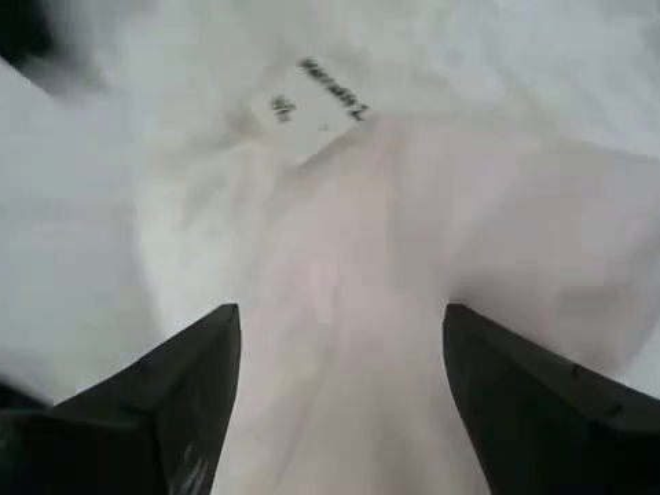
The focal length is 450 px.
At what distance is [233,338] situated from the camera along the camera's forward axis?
91 millimetres

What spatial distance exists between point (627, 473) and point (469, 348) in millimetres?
37

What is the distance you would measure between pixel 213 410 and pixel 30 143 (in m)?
0.36

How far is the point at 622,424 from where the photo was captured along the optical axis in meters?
0.06

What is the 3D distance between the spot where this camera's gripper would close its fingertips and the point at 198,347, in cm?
4.2

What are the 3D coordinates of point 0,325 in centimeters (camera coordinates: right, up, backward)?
(-28.0, -6.6, -35.6)

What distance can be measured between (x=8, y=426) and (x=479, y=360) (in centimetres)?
7.7

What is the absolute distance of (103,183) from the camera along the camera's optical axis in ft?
1.07

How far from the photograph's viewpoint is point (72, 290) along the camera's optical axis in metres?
0.34

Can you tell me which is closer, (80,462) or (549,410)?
(80,462)

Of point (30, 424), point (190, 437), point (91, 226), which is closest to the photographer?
point (30, 424)

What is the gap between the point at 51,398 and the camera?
0.34 m

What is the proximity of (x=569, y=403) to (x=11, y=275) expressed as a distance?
41.8 cm

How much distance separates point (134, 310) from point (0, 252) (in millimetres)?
140

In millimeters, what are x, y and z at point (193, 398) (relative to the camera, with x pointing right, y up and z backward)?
(-22, -24, -69)

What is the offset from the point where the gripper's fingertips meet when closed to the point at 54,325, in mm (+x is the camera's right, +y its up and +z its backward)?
(-226, -44, -234)

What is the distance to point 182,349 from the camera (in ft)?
0.25

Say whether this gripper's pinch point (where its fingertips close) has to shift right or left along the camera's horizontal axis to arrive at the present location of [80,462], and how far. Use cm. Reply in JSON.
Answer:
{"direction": "left", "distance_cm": 2.5}

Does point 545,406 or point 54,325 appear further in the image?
point 54,325

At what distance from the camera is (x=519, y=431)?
0.248 feet

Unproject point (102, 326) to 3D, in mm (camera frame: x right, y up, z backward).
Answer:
(-178, -62, -334)

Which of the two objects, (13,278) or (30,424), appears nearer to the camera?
(30,424)

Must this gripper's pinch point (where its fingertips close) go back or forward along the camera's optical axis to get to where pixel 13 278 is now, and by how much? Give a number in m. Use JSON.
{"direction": "forward", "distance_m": 0.244}

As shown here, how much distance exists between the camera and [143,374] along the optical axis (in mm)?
66

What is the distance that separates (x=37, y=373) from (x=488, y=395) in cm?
38.5

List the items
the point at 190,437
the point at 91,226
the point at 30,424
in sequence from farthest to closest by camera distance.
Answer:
1. the point at 91,226
2. the point at 190,437
3. the point at 30,424

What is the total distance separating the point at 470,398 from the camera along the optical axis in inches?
3.58
